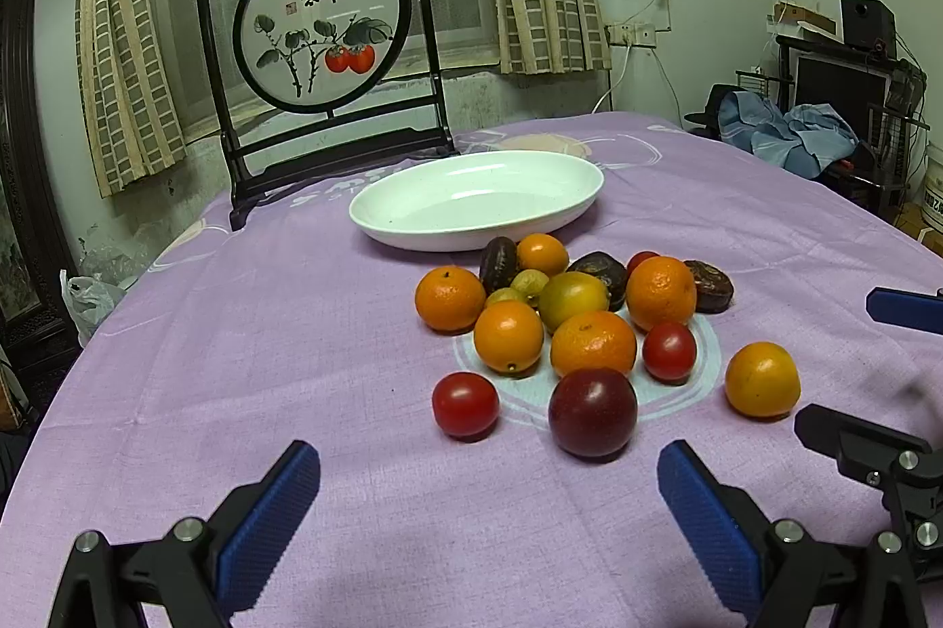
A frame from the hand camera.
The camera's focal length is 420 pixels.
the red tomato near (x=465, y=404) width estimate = 30 millimetres
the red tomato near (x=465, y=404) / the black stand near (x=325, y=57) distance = 574 millimetres
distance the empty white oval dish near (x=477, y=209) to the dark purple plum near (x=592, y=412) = 300 millimetres
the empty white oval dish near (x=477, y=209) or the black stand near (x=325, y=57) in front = the empty white oval dish
